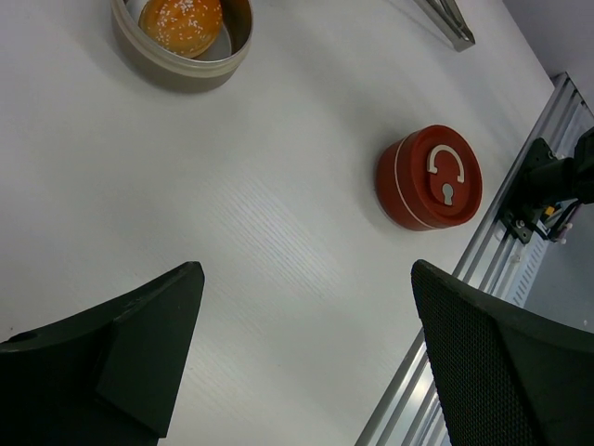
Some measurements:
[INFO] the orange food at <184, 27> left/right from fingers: 100 millimetres left
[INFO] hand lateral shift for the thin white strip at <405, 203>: 109 millimetres right
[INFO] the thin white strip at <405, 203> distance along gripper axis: 189 millimetres
